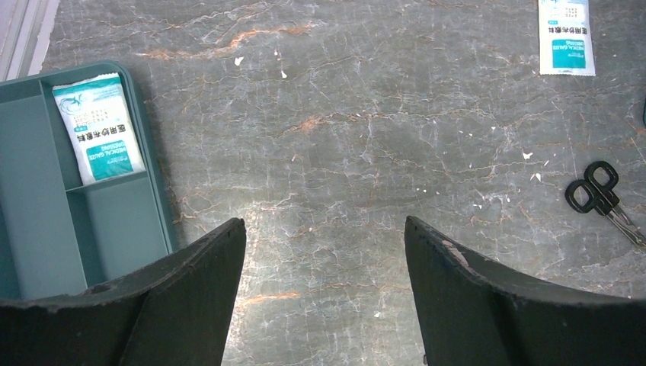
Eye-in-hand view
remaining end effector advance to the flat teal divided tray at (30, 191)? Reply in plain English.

The flat teal divided tray at (30, 191) is 11.2 cm ahead.

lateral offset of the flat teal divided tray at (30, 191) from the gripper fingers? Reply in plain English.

It's 27.9 cm left.

